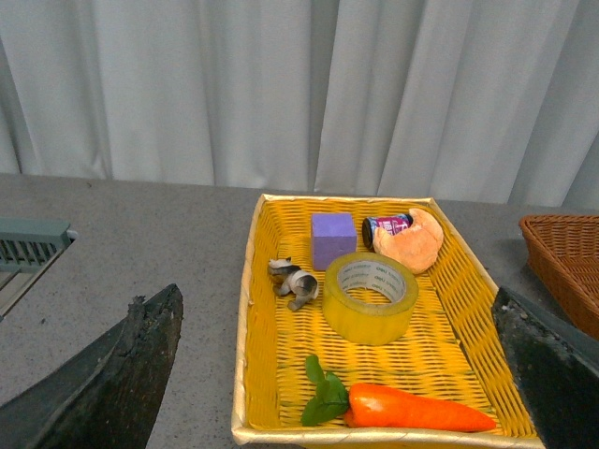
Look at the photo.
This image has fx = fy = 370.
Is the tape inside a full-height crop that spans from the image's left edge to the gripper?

no

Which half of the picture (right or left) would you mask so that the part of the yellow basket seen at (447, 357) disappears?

right

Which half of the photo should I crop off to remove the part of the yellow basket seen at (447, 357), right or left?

right

